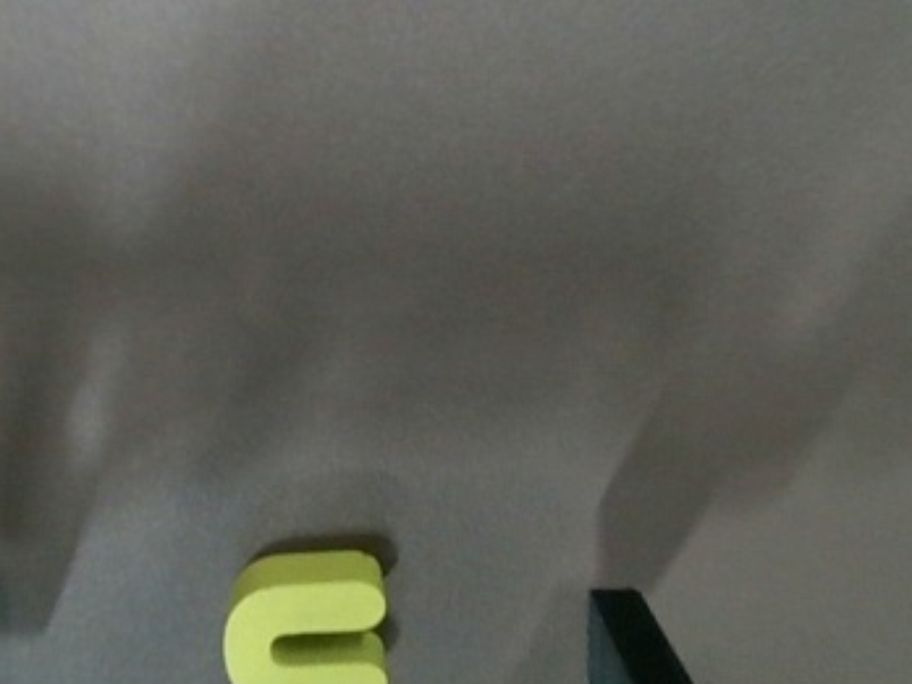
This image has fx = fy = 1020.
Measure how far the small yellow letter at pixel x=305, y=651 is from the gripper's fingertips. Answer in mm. About 12mm.
